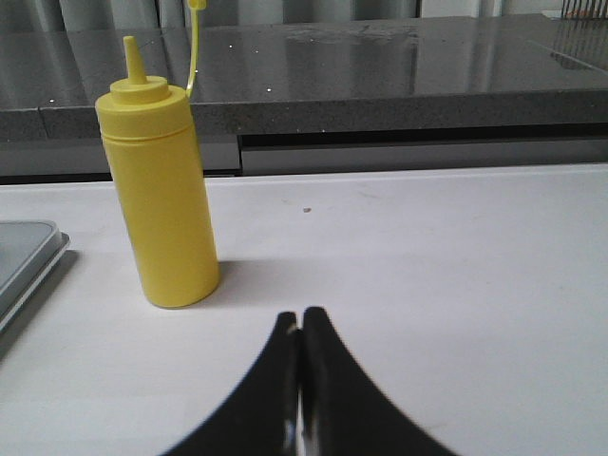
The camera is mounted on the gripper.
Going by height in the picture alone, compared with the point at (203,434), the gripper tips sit higher.
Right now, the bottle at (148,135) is 22.9 centimeters from the gripper tips.
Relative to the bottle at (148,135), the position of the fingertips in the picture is lower.
